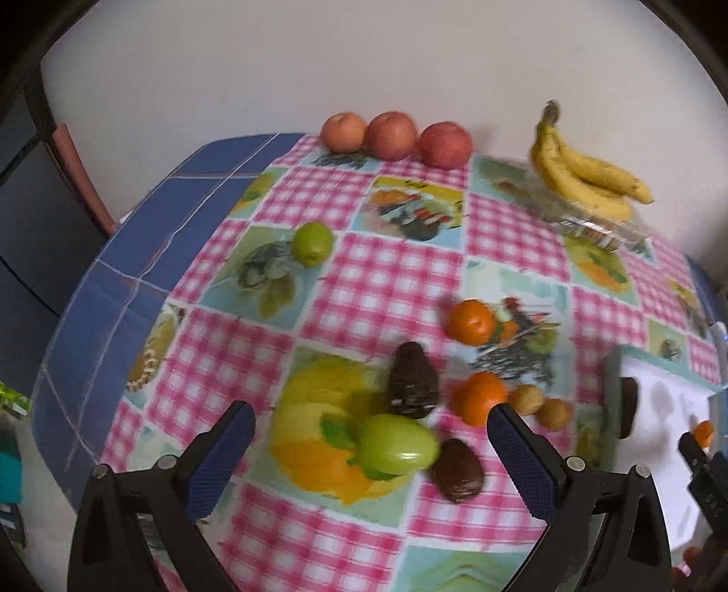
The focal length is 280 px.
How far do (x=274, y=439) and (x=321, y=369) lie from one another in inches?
2.66

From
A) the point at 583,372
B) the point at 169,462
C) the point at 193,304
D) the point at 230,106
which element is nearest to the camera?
the point at 169,462

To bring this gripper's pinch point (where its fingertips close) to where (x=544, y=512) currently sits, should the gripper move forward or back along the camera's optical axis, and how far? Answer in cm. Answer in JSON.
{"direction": "back", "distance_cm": 7.4}

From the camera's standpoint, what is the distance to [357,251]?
27.4cm

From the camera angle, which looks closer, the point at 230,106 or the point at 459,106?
the point at 459,106

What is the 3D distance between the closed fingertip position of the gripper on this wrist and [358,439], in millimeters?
54

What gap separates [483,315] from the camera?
0.202 meters

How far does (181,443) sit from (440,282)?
0.275m

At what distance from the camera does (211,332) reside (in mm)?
234

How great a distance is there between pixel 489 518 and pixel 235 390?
0.731 ft

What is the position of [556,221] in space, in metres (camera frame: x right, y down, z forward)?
(0.240, -0.127, 0.283)

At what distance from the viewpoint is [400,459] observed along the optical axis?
0.154 m

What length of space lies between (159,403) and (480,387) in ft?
0.893

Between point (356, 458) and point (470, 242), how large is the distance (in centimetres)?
23.1

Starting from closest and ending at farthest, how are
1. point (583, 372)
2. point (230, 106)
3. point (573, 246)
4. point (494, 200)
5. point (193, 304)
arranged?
point (583, 372), point (193, 304), point (573, 246), point (494, 200), point (230, 106)

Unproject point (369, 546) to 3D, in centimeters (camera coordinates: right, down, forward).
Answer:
(0.0, 15.7, 14.8)

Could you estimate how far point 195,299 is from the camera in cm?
25.4

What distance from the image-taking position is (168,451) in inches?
7.00

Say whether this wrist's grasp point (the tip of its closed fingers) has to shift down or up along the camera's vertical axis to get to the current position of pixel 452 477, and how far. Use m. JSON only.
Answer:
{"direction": "down", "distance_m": 0.064}

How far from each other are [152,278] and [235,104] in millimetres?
414

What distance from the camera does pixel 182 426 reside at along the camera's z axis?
0.626 feet

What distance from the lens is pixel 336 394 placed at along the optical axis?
0.206m

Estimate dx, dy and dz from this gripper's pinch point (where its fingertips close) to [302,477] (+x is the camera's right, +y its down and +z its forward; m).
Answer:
(-0.048, 0.078, 0.045)

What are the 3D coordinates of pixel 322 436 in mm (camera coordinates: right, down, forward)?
(-34, 85, 190)

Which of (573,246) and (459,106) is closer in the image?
(573,246)

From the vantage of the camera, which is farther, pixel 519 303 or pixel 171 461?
pixel 519 303

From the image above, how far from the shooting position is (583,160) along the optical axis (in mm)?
231
